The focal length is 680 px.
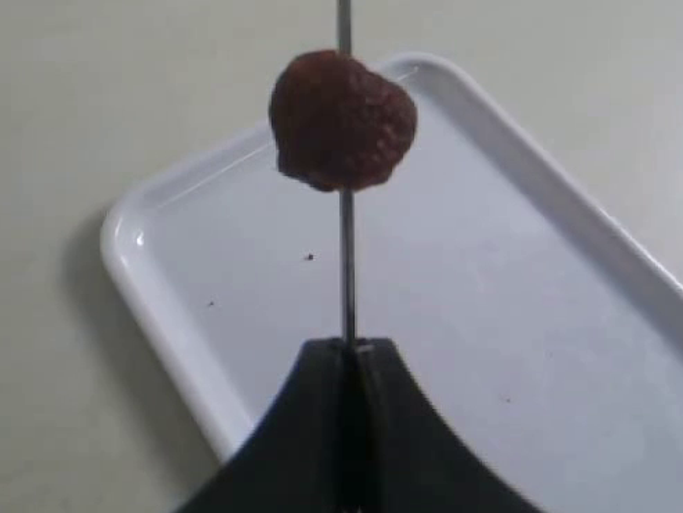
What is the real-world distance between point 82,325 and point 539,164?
0.214 meters

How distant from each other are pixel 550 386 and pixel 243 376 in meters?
0.122

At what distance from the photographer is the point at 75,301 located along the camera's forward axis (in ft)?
0.920

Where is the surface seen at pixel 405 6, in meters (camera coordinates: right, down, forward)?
(0.035, -0.139, 0.370)

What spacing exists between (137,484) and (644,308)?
0.215m

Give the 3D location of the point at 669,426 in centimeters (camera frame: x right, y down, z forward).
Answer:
(12.8, 6.6, 27.5)

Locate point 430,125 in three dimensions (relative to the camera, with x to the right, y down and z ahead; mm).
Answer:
(44, -64, 332)

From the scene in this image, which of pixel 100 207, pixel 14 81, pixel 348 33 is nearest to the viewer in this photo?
pixel 100 207

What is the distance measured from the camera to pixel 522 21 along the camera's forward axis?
0.371m

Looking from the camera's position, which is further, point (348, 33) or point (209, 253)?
point (348, 33)

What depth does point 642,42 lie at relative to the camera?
14.59 inches

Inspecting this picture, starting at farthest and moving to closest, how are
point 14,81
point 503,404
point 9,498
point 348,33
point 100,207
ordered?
point 348,33
point 14,81
point 100,207
point 503,404
point 9,498

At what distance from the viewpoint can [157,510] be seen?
0.816 ft

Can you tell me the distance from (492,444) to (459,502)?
20.4 centimetres

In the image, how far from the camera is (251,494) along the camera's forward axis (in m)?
0.073

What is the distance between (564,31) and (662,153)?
8.8 cm

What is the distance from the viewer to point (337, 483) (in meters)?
0.080

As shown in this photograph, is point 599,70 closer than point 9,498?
No

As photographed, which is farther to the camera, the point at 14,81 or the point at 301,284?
the point at 14,81

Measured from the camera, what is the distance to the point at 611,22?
14.79 inches

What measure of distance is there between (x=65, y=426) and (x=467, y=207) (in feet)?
0.619

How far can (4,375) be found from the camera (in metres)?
0.266

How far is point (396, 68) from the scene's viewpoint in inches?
13.51
